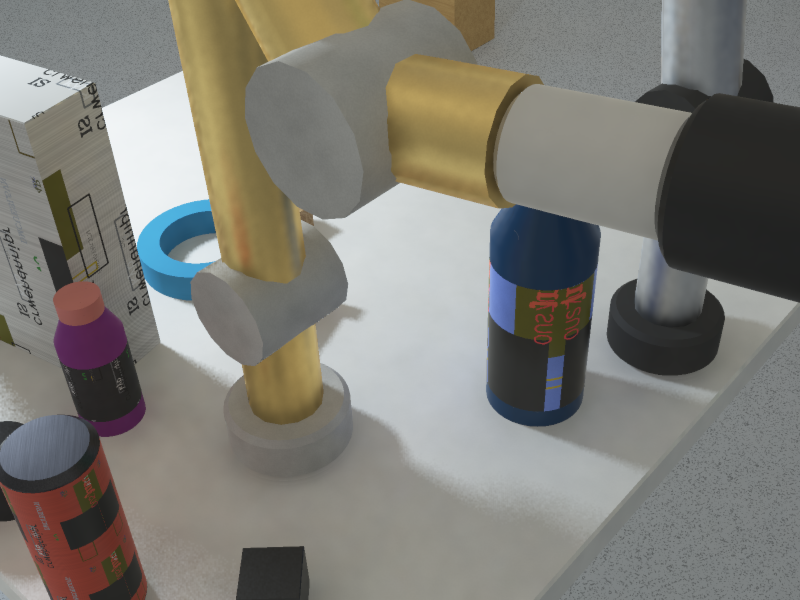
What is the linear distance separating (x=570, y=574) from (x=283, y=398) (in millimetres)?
210

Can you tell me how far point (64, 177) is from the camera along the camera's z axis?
25.06 inches

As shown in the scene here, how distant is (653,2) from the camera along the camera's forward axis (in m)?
2.752

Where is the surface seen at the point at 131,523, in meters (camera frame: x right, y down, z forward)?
(-0.172, 0.143, 0.640)

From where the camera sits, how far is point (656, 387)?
717 mm

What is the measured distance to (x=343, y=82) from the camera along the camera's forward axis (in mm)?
361

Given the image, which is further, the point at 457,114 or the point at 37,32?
the point at 37,32

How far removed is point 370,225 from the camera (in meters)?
0.887

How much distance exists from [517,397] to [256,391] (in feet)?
0.578

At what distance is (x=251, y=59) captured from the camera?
0.499m

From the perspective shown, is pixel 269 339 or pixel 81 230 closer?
pixel 269 339

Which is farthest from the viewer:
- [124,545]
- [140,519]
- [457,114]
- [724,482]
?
[724,482]

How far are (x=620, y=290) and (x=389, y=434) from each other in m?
0.207

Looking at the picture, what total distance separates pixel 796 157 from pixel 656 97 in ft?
1.081

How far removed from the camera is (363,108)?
1.188 ft

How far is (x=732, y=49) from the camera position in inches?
23.21

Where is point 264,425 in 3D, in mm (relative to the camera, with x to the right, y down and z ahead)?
(-89, 82, 654)
